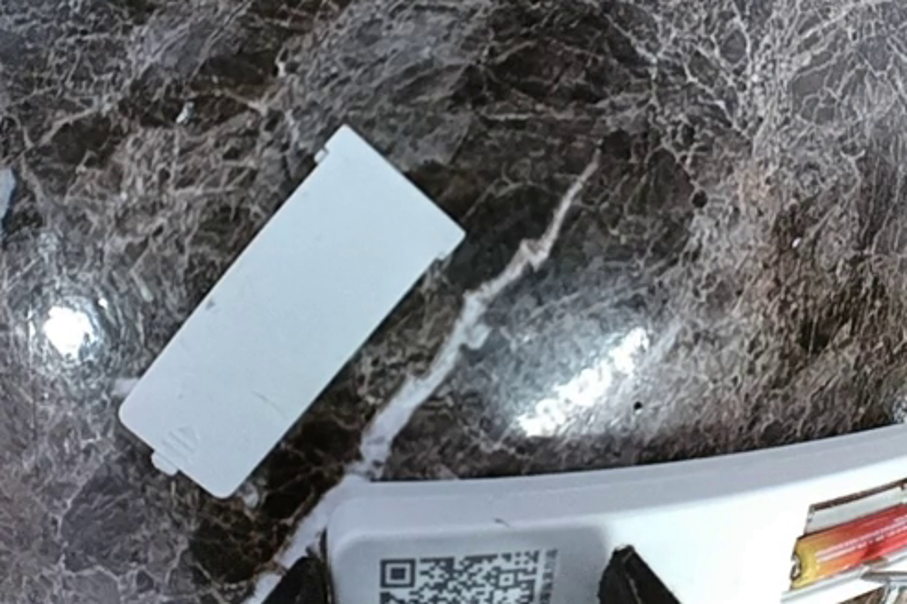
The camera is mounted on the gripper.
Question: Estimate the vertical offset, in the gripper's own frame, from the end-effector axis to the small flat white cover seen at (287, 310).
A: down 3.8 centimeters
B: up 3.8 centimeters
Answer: B

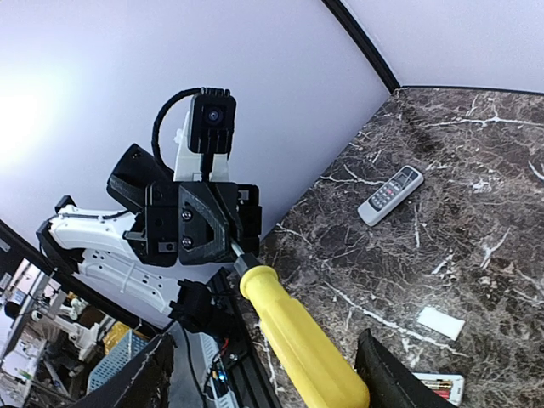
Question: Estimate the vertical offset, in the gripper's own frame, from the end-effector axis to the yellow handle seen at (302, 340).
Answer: Up 0.8 centimeters.

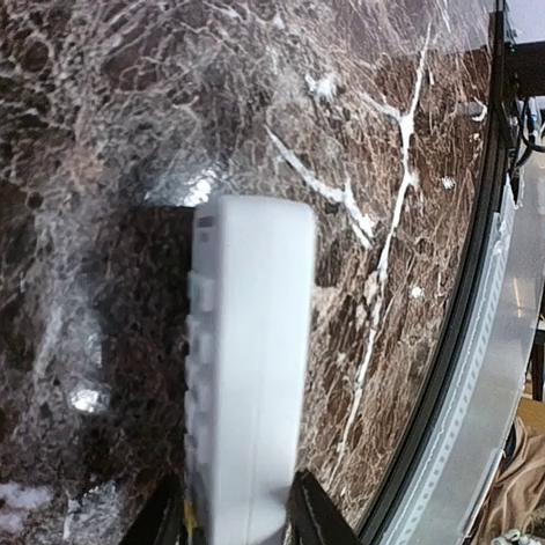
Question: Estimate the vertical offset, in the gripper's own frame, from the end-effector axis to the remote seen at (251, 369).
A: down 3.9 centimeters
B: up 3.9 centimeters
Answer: B

